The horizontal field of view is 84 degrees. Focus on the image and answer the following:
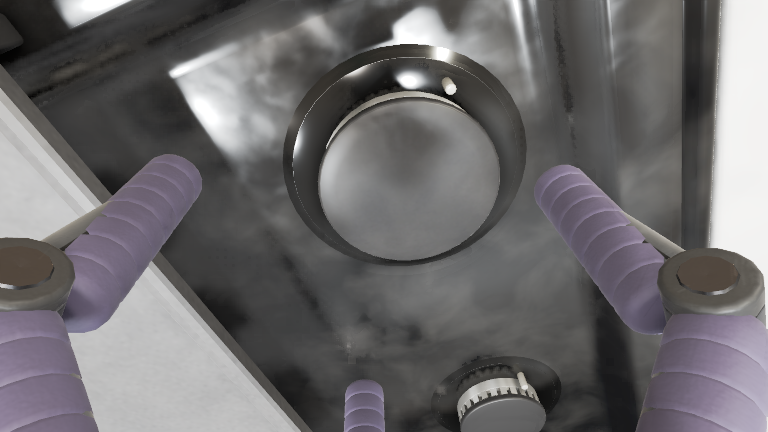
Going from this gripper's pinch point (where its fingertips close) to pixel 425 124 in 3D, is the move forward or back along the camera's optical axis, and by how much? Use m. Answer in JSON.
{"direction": "forward", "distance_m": 0.084}

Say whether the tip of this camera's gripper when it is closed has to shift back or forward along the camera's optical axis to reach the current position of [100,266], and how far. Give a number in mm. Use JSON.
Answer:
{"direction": "back", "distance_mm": 58}

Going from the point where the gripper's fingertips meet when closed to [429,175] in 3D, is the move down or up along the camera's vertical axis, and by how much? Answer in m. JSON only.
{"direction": "up", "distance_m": 0.036}

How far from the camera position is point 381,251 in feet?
0.836

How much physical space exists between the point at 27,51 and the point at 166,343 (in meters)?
0.157

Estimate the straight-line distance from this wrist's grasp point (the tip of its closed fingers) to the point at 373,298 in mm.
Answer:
184

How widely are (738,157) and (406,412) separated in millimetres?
310

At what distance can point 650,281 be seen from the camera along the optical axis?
2.90 inches

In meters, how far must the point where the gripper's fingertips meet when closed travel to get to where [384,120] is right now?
0.103

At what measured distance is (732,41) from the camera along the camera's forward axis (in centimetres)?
20.3

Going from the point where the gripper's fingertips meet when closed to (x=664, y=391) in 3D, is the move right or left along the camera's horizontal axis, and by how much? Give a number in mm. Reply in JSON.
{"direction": "right", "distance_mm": 44}

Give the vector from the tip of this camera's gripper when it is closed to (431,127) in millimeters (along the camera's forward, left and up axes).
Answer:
(85, -28, 59)

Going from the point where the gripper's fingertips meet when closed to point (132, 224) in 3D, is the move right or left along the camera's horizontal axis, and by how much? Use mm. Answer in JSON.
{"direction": "left", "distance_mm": 44}

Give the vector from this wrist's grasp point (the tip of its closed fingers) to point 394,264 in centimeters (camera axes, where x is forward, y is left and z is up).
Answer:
(16.2, -1.2, -1.8)

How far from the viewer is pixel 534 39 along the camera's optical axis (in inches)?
8.53

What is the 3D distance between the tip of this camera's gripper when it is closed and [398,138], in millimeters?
103

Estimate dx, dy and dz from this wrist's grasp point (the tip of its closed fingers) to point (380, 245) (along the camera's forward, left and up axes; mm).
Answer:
(122, -3, -2)

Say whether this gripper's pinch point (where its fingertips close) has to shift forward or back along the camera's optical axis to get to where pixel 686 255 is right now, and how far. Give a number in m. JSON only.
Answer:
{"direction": "back", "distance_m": 0.056}

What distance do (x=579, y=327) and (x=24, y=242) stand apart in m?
0.349

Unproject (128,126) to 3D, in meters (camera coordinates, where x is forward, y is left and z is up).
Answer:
(0.232, 0.138, 0.049)
